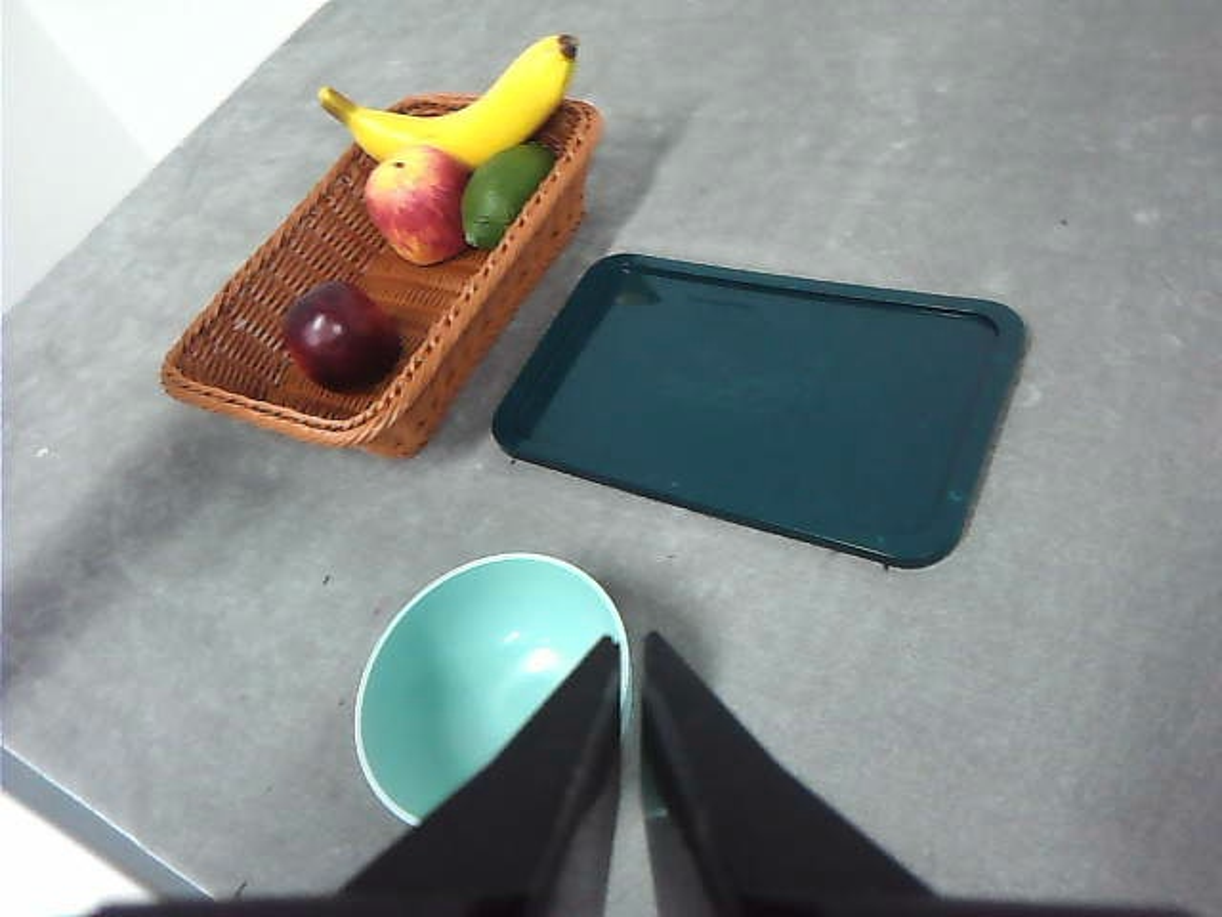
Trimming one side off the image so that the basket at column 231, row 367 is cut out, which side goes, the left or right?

Left.

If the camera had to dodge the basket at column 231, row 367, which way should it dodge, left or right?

Right.

